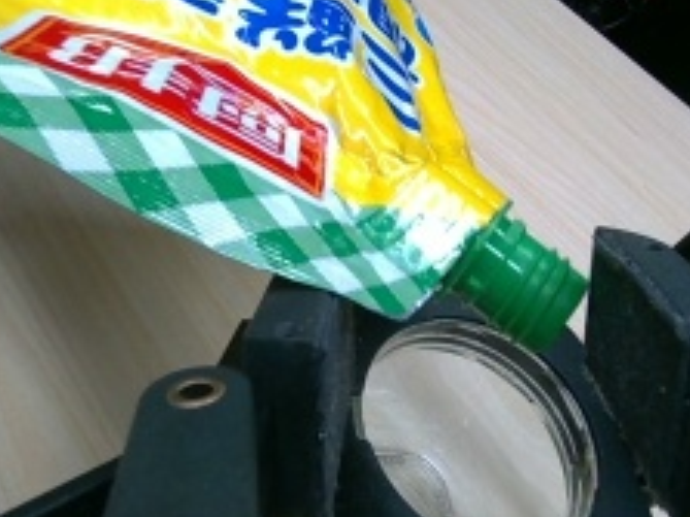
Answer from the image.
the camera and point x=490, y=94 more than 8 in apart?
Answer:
Yes
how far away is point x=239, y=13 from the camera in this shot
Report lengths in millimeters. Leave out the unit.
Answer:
95
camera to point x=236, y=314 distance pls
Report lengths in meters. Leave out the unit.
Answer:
0.247
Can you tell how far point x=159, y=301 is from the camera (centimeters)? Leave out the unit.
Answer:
24.0
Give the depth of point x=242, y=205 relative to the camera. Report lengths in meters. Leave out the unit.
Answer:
0.088
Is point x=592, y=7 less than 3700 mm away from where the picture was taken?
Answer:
Yes
